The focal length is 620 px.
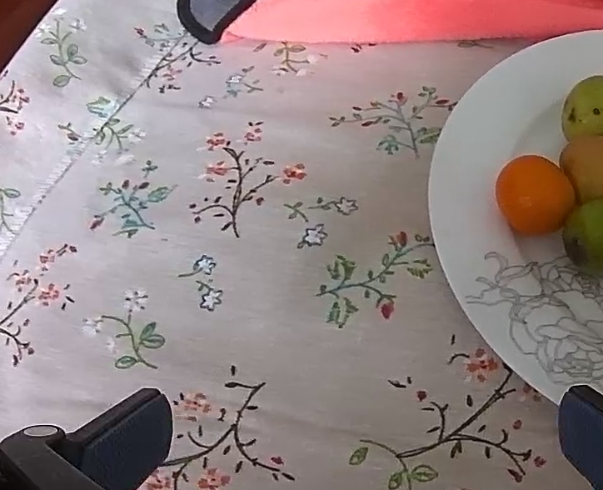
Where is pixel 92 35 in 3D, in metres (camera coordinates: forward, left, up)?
(0.325, 0.120, 0.117)

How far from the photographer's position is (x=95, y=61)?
0.321m

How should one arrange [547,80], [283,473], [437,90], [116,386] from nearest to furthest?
[283,473] < [116,386] < [547,80] < [437,90]

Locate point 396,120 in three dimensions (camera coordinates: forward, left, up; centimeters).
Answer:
(27.6, -4.2, 5.6)

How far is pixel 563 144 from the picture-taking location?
0.795 feet

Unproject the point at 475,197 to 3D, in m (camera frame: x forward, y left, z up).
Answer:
(0.230, -0.066, 0.018)

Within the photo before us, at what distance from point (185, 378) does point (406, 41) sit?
7.79 inches

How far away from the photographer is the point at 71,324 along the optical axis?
0.249 m

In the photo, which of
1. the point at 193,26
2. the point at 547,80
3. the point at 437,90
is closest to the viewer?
the point at 547,80

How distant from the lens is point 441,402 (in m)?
0.201

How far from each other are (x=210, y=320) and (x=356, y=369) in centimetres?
6.0

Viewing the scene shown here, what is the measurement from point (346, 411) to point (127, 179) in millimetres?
154

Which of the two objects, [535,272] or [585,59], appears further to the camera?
[585,59]

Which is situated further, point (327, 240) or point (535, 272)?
point (327, 240)

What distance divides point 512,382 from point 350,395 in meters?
0.056

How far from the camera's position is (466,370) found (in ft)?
0.667

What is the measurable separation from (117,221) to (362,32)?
153 mm

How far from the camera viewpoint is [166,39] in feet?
1.135

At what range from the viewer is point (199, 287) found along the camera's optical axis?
245mm

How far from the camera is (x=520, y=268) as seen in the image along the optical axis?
0.211 m

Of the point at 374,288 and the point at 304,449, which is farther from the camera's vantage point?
the point at 374,288

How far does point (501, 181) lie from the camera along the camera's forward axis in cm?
21.5

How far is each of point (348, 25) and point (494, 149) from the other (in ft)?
0.359
